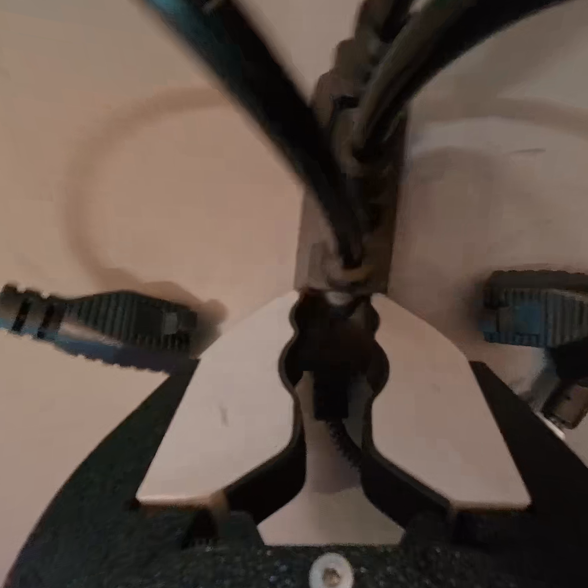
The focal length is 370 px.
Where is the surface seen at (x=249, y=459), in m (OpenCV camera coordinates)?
(-0.008, 0.031, 0.067)

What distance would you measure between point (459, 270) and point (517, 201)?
0.134 ft

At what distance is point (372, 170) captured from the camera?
0.10m

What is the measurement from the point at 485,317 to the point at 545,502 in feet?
0.31

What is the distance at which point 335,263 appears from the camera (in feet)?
0.34

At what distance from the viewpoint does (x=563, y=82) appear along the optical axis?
160 millimetres

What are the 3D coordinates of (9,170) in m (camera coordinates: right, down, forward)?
(-0.127, -0.054, 0.189)

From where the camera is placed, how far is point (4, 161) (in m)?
0.19

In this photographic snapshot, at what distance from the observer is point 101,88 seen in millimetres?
185

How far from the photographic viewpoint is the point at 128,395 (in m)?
0.18

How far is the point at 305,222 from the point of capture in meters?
0.15

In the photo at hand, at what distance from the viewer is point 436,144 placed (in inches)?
6.57

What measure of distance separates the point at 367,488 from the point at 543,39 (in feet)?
0.66

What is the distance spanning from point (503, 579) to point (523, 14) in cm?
6.9

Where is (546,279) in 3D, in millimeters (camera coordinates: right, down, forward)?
(96, -5, 128)

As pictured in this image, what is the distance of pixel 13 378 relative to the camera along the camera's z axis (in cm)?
18.8

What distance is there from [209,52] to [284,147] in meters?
0.01
